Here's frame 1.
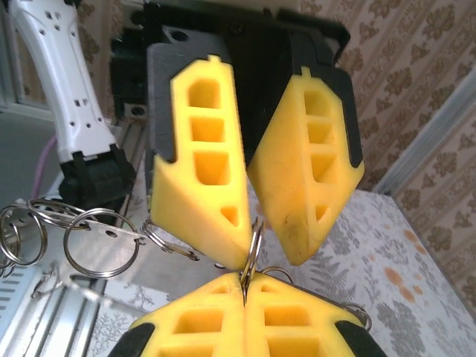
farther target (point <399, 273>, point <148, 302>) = point <399, 273>
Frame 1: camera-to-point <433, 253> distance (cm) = 73.0
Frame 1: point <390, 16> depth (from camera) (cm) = 59.8
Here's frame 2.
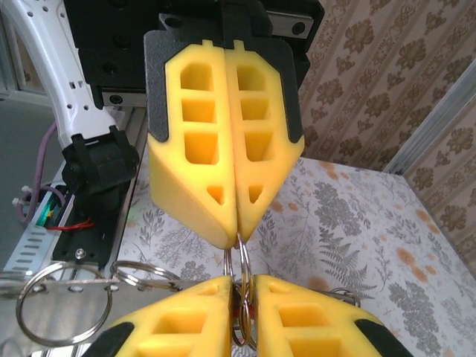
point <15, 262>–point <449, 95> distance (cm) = 95.2
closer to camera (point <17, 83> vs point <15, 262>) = point <15, 262>
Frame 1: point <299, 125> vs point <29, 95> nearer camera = point <299, 125>
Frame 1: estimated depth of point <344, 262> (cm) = 59.0
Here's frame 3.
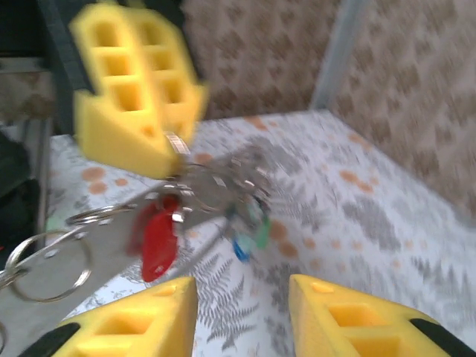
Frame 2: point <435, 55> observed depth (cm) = 66.3
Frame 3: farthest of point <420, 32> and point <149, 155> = point <420, 32>
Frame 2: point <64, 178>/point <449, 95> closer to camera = point <64, 178>
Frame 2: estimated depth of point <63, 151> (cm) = 36.8
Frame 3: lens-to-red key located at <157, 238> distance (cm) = 12.3
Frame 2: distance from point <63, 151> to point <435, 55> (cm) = 77.9
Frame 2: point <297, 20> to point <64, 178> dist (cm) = 38.1
